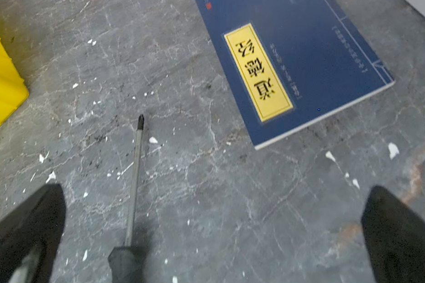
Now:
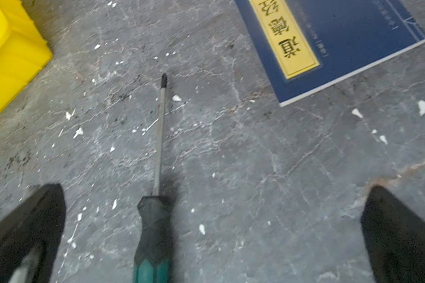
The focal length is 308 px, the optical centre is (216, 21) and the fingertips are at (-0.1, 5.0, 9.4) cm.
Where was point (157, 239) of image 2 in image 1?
out of view
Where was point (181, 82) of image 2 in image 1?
[158, 123]
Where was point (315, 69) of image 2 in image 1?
[289, 111]
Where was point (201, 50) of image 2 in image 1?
[179, 90]
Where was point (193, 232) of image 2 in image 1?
out of view
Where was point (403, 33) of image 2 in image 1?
[372, 75]
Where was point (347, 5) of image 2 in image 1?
[319, 47]
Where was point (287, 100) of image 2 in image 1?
[262, 143]
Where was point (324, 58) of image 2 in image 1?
[298, 100]
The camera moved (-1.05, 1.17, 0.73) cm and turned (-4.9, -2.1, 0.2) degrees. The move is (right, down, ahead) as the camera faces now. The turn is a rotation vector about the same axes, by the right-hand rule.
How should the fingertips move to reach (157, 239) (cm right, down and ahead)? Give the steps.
In image 1: out of view, so can't triangulate
Estimated depth ≈ 24.3 cm
Right of the camera ≈ -4.7 cm
Down from the camera ≈ 16.1 cm
From the fingertips = (right, down, depth) - fingertips = (-4.7, 16.1, 24.3) - (-0.1, 5.0, 9.4) = (-4.6, 11.1, 14.9) cm
Between the fingers? no
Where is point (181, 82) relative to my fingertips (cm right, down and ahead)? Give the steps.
In image 1: (158, 123)
Lens distortion: small, but non-square pixels can throw off triangulation
Estimated depth ≈ 30.4 cm
Right of the camera ≈ -3.5 cm
Down from the camera ≈ 5.6 cm
From the fingertips = (right, down, depth) - fingertips = (-3.5, 5.6, 30.4) - (-0.1, 5.0, 9.4) = (-3.4, 0.6, 21.0) cm
Between the fingers? no
